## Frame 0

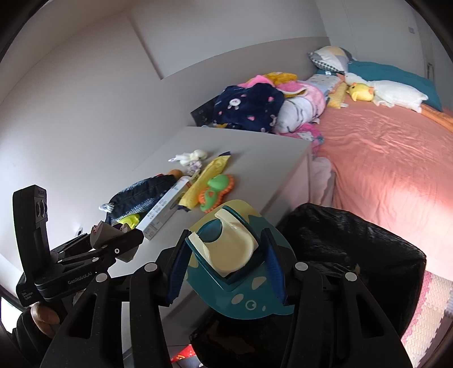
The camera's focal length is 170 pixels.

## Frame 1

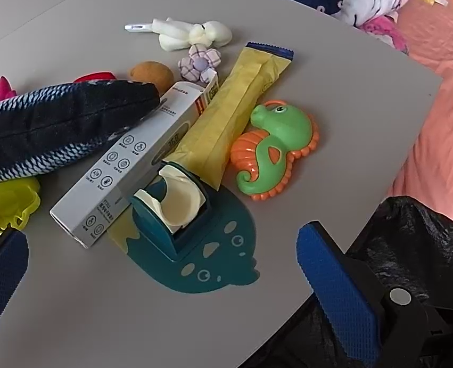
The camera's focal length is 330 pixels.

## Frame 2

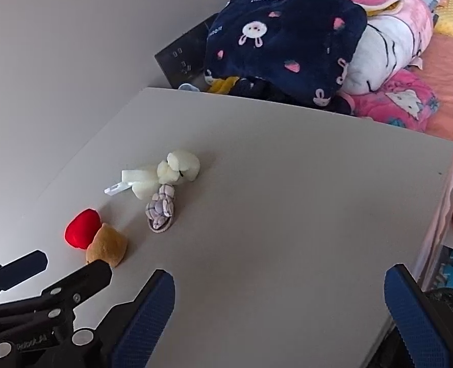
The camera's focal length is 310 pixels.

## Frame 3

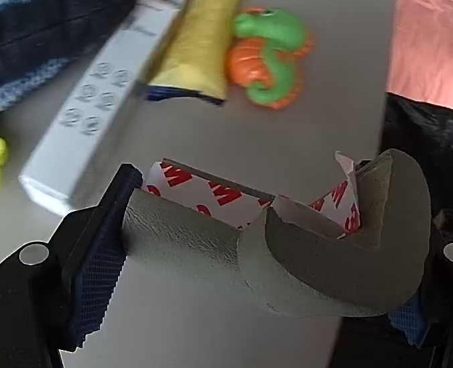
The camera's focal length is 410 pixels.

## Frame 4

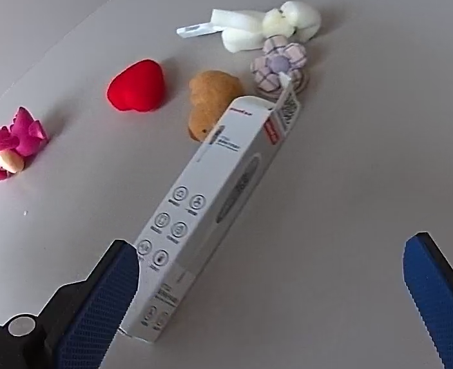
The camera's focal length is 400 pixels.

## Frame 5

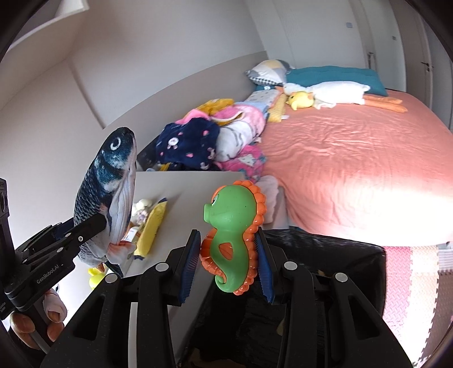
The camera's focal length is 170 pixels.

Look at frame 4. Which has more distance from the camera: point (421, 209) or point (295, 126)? point (295, 126)
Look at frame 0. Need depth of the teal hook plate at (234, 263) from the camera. ~0.088 meters
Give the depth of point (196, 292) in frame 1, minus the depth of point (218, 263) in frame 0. 0.108 meters
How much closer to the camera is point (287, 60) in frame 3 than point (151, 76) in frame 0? 0.232 meters
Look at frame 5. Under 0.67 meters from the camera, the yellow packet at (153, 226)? yes
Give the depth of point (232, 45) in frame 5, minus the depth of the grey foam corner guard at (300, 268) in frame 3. 1.104 meters
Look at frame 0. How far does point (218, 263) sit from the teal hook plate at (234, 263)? ~0.009 meters
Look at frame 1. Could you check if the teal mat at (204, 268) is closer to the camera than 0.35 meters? yes
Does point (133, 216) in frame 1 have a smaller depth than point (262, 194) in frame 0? yes
